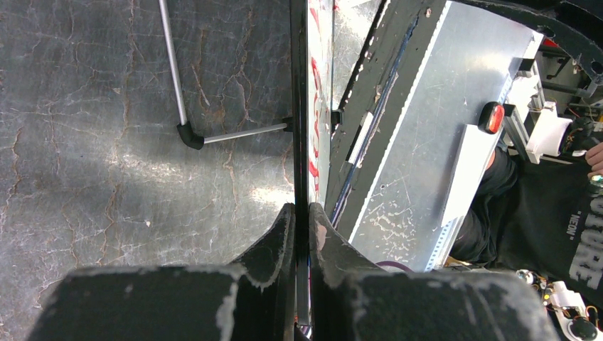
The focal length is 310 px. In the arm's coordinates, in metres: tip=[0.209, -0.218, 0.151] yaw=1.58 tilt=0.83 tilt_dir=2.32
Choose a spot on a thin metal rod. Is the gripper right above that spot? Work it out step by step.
Thin metal rod: pixel (176, 84)
Where the gripper would land: (193, 146)
Offset right in the picture ≈ -0.007 m
Offset up in the picture ≈ 0.050 m
Picture right, in the arm's axes = (cos(yaw), sin(yaw)) = (cos(1.58), sin(1.58)) = (-0.009, 1.000)
Picture up, in the arm's axes = (-sin(yaw), cos(yaw)) = (-1.000, -0.009)
Move = offset right × picture right + offset up × picture up = -0.007 × (-0.009, 1.000) + 0.050 × (-1.000, -0.009) = (-0.050, -0.007) m
Target = tip + move = (0.209, -0.218) + (-0.050, -0.007) = (0.159, -0.225) m
Length of the move = √((-0.050)² + (-0.007)²) = 0.050 m
Lined up (within 0.02 m)? 0.050 ≥ 0.02, so no
